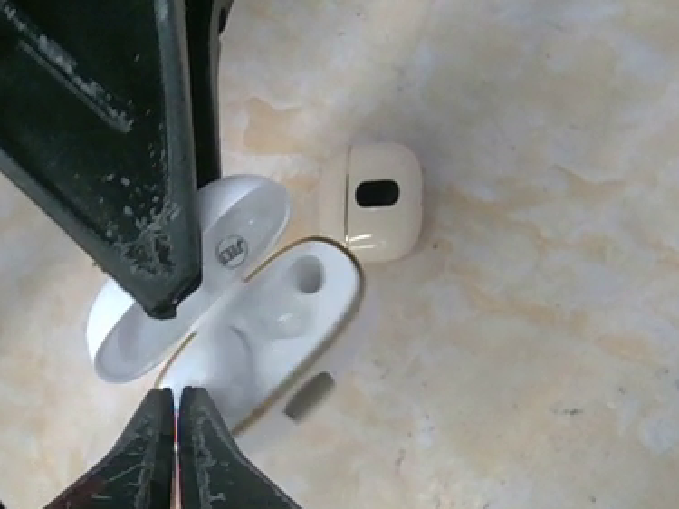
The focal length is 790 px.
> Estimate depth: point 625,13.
about 14.2 inches
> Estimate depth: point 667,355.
about 12.7 inches
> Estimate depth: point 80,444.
about 15.2 inches
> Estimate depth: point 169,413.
about 5.4 inches
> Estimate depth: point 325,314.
about 6.3 inches
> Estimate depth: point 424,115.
about 14.7 inches
